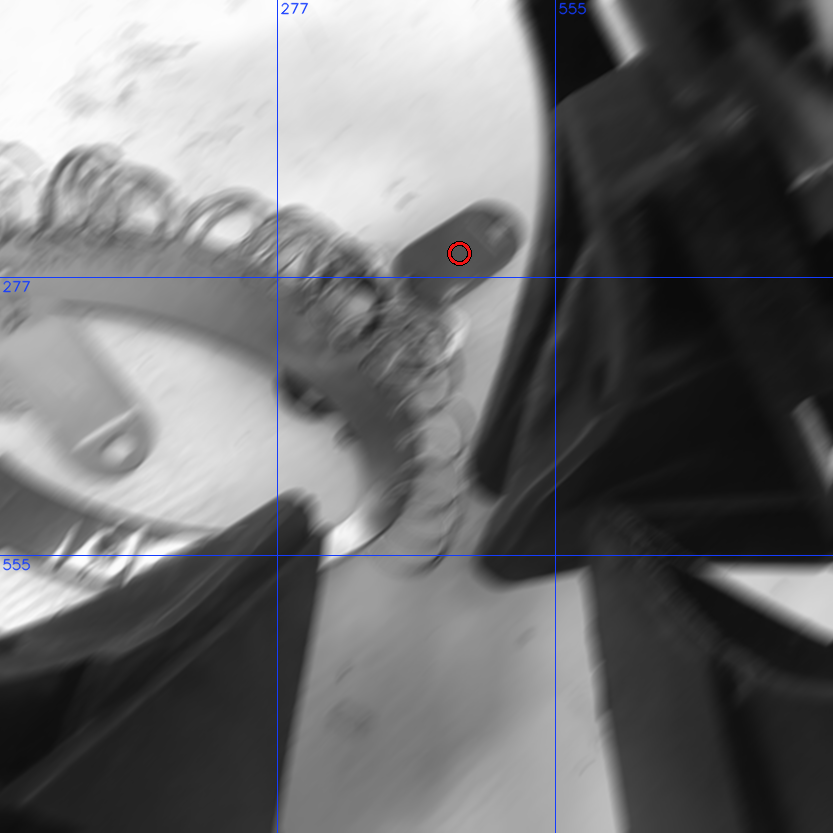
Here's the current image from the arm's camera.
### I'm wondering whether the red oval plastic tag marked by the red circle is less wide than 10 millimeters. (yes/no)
No

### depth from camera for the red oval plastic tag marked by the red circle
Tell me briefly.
Roughly 235 millimeters from the viewpoint.

